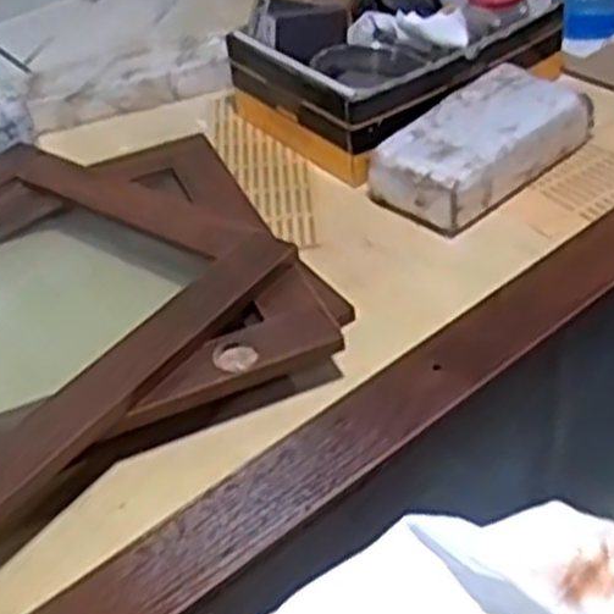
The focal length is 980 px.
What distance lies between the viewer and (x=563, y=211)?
91.0cm

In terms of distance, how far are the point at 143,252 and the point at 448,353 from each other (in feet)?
1.326

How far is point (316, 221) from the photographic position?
0.931 m

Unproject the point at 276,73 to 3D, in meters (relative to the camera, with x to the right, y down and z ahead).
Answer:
(-0.031, -0.240, 1.005)

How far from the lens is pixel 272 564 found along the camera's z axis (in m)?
0.426

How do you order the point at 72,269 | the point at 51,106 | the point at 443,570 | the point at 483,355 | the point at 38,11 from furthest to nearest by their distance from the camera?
the point at 38,11
the point at 51,106
the point at 72,269
the point at 483,355
the point at 443,570

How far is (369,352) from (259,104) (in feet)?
1.284

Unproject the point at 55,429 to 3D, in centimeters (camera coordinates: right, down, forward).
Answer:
(-17.8, 8.7, 70.4)

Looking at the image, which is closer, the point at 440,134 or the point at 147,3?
the point at 440,134

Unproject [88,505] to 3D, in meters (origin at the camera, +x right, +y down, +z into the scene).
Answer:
(-0.154, 0.141, 0.700)

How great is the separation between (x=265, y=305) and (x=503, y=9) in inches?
18.98

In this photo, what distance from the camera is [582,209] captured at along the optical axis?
909 mm

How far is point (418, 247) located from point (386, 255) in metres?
0.030

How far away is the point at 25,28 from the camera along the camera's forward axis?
145.4 centimetres

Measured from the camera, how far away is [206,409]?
0.731 meters

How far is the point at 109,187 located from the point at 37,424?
286 mm

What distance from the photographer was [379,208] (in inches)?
36.86

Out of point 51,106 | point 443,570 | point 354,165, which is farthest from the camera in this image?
point 51,106

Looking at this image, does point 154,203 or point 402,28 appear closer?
point 154,203

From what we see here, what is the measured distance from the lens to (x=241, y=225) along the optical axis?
84.2 centimetres

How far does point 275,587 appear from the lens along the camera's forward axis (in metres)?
0.422

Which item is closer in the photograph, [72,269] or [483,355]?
[483,355]

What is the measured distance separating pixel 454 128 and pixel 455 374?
0.483 metres
